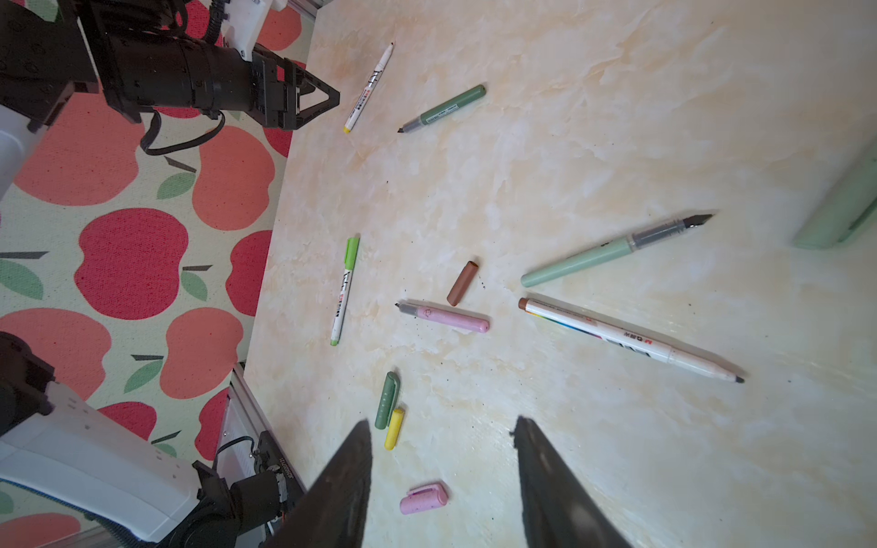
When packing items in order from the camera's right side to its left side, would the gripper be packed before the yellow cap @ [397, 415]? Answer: Yes
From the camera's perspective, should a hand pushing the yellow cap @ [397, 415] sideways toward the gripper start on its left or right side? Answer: Left
